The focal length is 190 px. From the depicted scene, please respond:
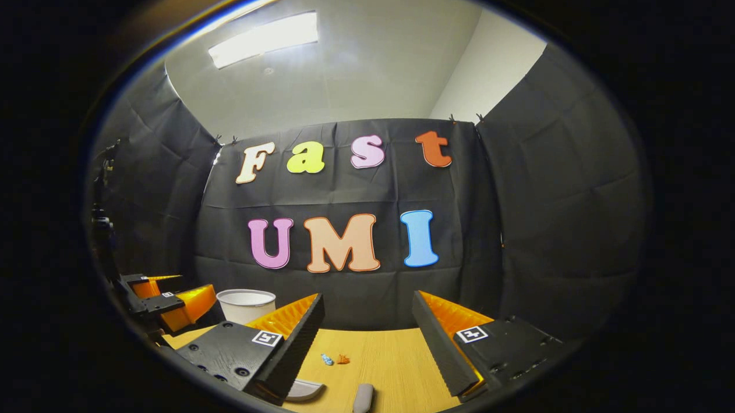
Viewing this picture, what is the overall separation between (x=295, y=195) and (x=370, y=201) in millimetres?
449

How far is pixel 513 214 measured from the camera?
0.823 m

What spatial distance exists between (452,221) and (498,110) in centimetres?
91.8

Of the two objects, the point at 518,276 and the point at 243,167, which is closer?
the point at 518,276

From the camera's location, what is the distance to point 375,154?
3.622ft

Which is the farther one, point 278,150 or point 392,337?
point 278,150

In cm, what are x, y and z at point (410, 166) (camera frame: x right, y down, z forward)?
(25.9, -27.6, 107.5)

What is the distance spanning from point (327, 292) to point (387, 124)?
1.243m

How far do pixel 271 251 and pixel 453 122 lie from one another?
158.6cm

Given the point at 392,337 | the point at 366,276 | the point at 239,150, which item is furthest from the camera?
the point at 239,150

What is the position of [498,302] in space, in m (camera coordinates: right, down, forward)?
(0.811, 0.661, 0.791)

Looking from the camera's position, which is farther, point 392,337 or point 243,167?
point 243,167

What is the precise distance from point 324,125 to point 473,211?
1.187 metres

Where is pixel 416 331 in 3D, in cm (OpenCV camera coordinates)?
(21.9, 63.0, 63.2)

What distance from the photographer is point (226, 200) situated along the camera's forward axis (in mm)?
1063

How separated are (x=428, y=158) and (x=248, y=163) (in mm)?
1252

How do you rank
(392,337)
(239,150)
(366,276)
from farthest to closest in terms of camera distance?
(239,150), (366,276), (392,337)

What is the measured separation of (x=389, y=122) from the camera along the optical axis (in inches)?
46.49

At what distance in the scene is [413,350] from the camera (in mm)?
472

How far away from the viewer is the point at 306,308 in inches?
4.43

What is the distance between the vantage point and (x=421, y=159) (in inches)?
42.86

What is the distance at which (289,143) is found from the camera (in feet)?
3.883

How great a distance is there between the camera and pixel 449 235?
0.941 meters
